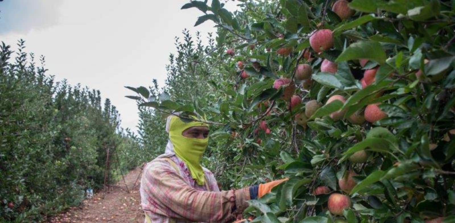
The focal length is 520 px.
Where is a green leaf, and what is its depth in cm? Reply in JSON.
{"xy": [363, 52], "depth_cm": 139.3}
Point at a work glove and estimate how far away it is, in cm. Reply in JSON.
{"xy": [268, 186], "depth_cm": 224.9}
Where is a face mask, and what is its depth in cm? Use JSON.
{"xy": [188, 147], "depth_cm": 296.1}
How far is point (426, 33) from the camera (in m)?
1.360
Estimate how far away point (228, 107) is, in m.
2.108
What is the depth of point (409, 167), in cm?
137.2
